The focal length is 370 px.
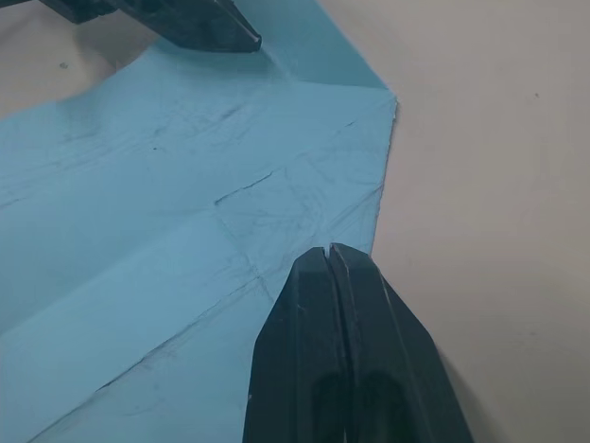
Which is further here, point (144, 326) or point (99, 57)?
point (99, 57)

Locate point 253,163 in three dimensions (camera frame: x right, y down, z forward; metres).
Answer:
(-0.013, -0.018, 0.117)

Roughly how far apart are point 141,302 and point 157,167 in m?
0.044

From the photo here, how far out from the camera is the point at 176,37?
0.118 m

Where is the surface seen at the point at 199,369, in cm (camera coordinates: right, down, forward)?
(-2.3, 3.5, 8.8)

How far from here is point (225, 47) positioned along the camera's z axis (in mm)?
120

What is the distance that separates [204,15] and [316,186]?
6.3 centimetres

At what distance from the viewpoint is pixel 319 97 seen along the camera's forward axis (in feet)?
0.414

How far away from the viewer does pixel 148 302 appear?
9.8 centimetres

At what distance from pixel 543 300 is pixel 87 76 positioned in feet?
0.578

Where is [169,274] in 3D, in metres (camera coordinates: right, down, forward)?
(-0.035, 0.014, 0.102)

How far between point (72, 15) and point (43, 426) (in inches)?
5.21

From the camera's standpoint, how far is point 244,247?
10.4 cm

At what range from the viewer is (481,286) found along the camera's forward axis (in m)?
0.098

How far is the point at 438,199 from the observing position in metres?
0.110

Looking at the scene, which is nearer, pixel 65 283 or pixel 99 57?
pixel 65 283

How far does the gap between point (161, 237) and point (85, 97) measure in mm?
67

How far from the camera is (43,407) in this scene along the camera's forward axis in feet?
0.286

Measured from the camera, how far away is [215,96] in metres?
0.130

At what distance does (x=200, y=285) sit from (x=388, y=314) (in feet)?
0.175
